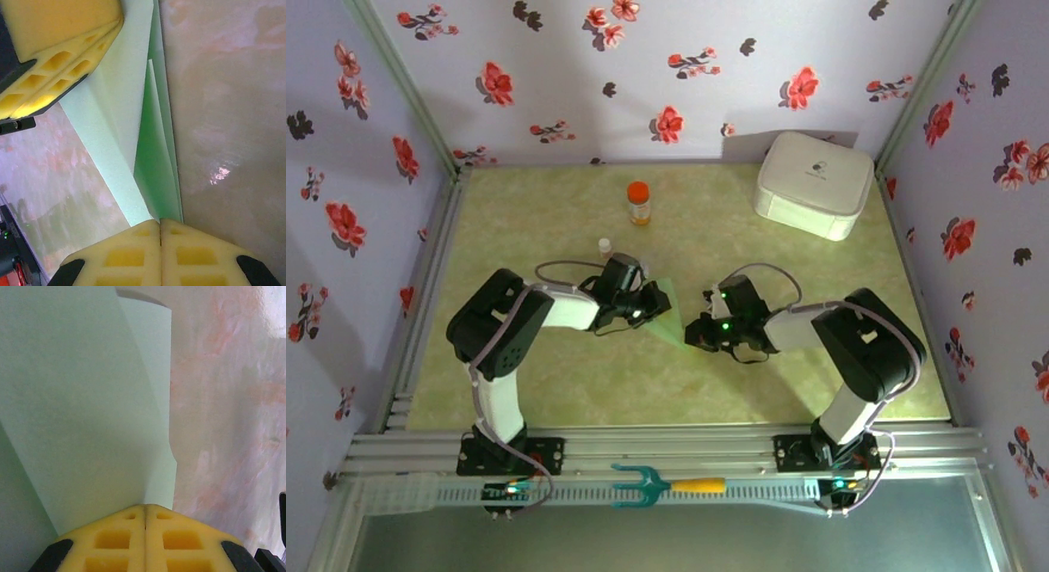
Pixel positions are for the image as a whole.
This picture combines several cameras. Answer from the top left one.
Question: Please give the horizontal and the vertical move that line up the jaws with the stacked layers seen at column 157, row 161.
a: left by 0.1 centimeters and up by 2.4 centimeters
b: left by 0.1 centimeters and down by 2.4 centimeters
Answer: a

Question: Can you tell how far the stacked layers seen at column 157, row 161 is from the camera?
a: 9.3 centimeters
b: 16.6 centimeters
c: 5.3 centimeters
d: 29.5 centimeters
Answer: a

